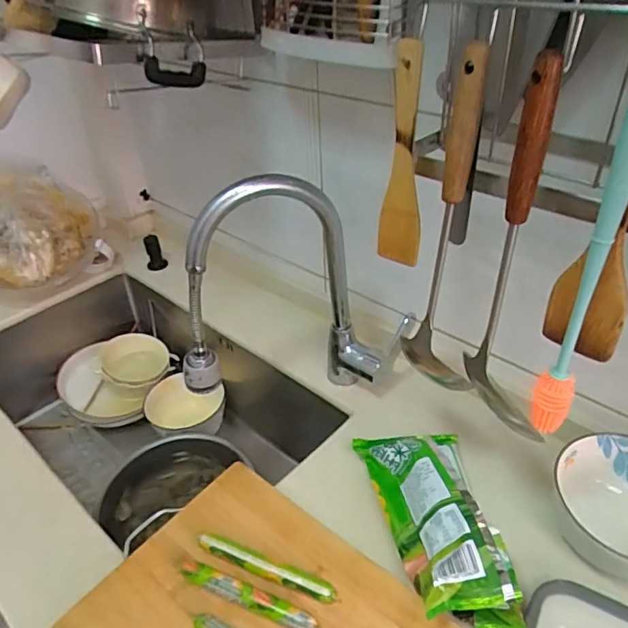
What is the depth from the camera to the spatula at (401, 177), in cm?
49.1
